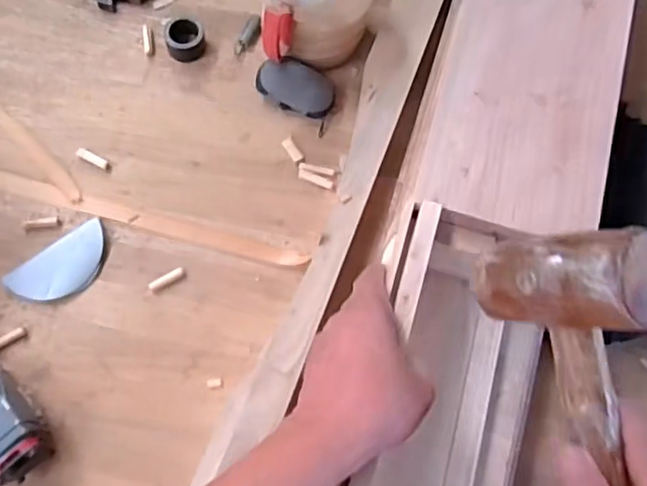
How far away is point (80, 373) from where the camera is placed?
58.1cm

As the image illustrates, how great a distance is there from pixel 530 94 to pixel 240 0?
15.23 inches

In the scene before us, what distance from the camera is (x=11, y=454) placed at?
1.644ft

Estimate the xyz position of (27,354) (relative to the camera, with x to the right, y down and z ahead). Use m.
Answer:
(-0.304, 0.114, 0.580)

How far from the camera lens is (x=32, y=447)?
1.675ft

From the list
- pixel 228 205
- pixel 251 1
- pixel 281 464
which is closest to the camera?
pixel 281 464

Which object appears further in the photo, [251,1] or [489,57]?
[251,1]

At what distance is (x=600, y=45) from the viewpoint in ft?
1.722

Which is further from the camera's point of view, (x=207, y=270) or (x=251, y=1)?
(x=251, y=1)

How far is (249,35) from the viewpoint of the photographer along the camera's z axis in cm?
69.5

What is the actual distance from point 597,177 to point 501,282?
0.156 metres

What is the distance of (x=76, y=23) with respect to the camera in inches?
27.12

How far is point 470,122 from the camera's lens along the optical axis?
19.65 inches

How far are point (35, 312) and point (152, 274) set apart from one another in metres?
0.127

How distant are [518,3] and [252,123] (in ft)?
0.964

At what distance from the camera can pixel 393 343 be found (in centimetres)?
40.6

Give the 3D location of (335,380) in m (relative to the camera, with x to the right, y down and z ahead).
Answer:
(0.004, 0.085, 0.384)

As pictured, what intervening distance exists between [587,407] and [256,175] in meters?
0.398

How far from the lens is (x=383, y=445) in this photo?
380mm

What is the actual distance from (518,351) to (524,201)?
0.523 feet

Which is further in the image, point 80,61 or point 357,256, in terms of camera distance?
point 80,61

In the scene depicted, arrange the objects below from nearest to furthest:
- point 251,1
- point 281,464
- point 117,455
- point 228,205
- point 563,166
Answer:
point 281,464 < point 563,166 < point 117,455 < point 228,205 < point 251,1

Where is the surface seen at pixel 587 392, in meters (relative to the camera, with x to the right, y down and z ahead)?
(0.151, 0.087, 0.384)
